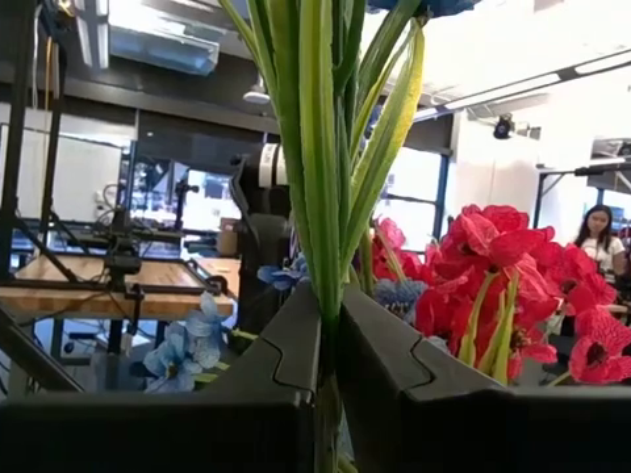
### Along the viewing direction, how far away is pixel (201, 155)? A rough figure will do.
Looks like 4.42 m.

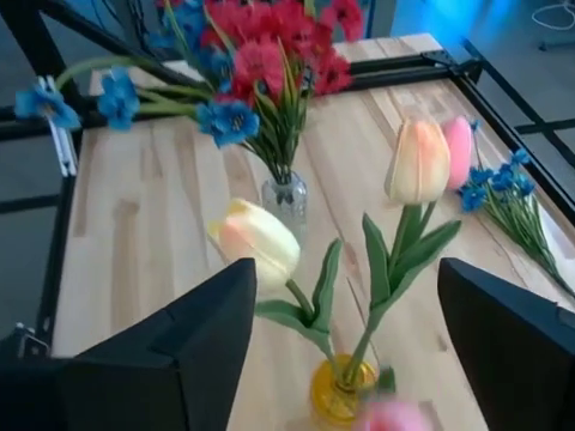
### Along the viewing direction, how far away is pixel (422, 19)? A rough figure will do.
Looks like 2.69 m.

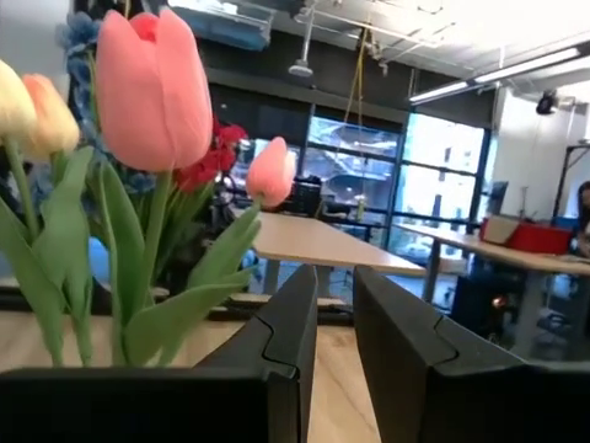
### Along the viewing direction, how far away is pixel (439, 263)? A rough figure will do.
Looks like 3.71 m.

